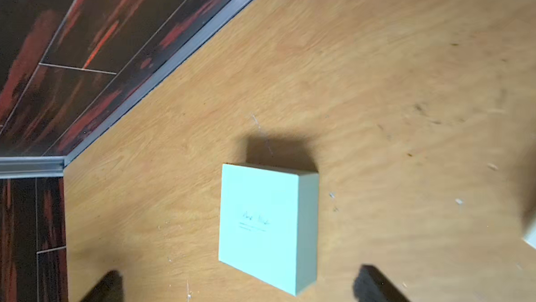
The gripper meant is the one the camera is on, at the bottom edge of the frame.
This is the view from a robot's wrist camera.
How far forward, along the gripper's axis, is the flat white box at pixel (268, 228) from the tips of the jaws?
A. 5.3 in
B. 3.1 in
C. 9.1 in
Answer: A
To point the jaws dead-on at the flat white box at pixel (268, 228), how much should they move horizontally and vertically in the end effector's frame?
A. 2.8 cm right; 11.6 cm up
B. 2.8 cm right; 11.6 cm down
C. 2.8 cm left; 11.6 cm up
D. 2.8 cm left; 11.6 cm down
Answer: B
